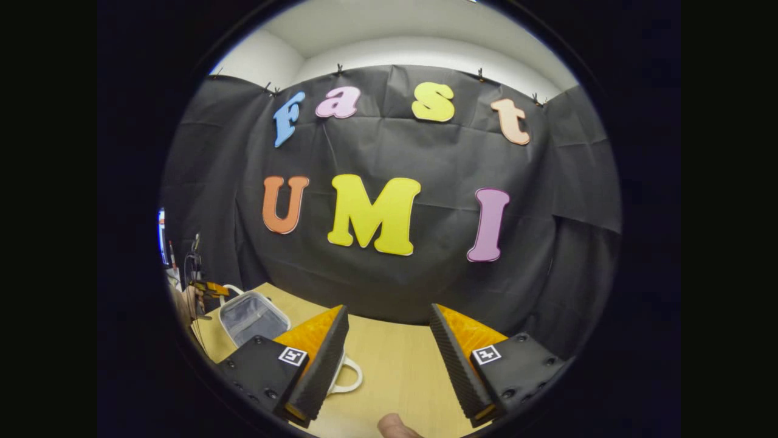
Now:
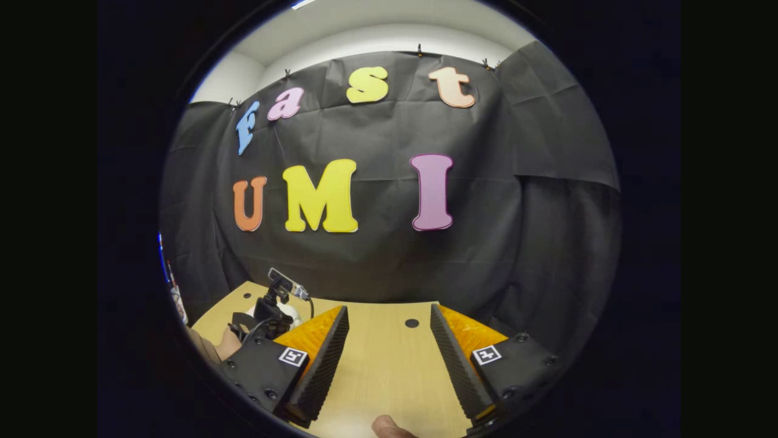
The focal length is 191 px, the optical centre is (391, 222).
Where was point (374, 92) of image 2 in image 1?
[440, 112]
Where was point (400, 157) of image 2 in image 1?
[463, 187]
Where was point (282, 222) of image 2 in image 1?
[324, 232]
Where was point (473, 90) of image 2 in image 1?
[528, 127]
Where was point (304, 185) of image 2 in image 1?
[358, 197]
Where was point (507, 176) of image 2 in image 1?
[546, 215]
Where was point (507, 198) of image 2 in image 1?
[544, 236]
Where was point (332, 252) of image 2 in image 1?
[377, 272]
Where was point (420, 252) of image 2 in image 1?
[464, 280]
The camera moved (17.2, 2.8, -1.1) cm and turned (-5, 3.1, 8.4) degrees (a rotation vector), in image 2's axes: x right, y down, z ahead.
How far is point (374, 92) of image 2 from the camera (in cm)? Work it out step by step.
Same point in image 1: (440, 112)
Lens distortion: too large to triangulate
Depth ≈ 66.5 cm
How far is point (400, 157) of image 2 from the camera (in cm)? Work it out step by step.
Same point in image 1: (463, 187)
Lens distortion: too large to triangulate
Depth ≈ 69.1 cm
